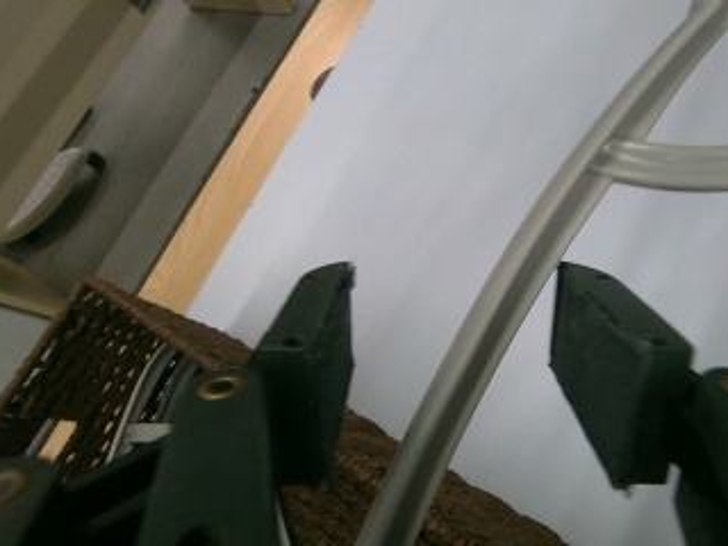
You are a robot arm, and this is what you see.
The range from the camera to the point at column 367, row 149 is 16 in.
Seen from the camera, of the point at column 458, row 510 and the point at column 46, row 410 the further one is the point at column 46, row 410.
The point at column 192, row 171 is at a depth of 61 in.
